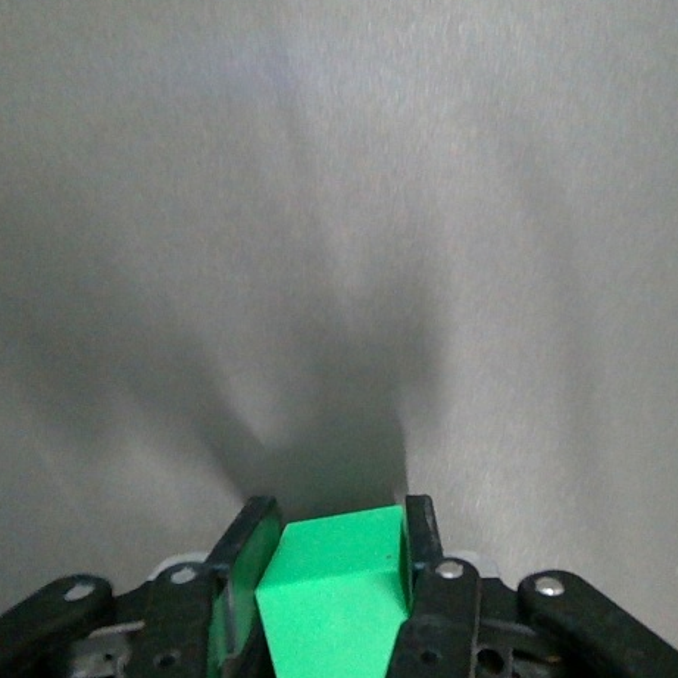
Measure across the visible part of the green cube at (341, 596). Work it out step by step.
True size ≈ 3.4 cm
Endpoints: (258, 600), (403, 594)
Size in the image = √((403 - 258)² + (600 - 594)²) = 145 px
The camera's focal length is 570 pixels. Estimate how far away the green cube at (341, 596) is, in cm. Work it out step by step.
Depth = focal length · true size / size in the image = 570 · 3.4 / 145 = 13.4 cm
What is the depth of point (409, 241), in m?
0.154
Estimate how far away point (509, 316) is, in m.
0.160
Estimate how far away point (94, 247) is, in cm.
15.1
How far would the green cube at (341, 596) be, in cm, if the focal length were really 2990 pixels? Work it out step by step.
Depth = focal length · true size / size in the image = 2990 · 3.4 / 145 = 70.1 cm
